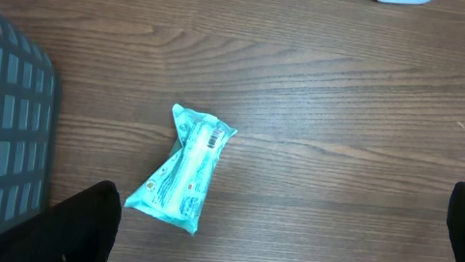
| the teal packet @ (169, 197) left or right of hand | left |
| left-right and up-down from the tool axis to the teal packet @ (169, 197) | left 118 mm, down 179 mm |
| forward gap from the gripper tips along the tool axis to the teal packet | 178 mm |
